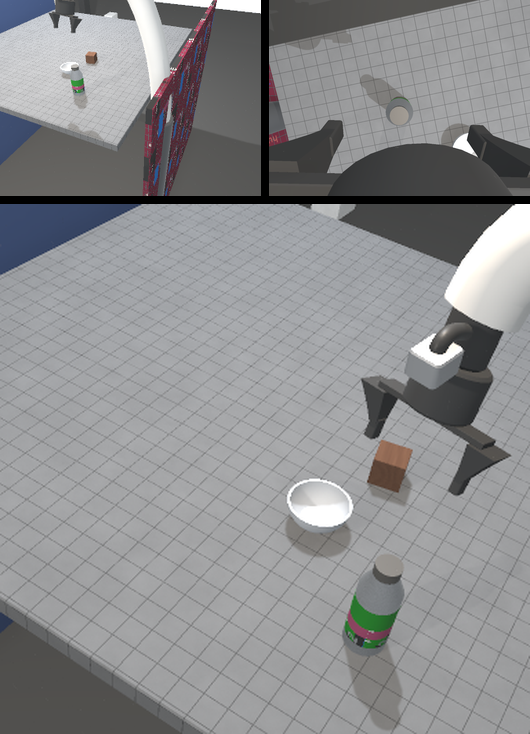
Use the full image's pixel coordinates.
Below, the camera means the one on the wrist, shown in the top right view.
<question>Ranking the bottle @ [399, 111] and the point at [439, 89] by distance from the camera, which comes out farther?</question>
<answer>The point at [439, 89]</answer>
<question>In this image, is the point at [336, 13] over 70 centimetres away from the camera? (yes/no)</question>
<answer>Yes</answer>
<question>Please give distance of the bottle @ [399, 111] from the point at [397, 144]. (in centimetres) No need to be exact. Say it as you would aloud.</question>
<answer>Sixteen centimetres</answer>
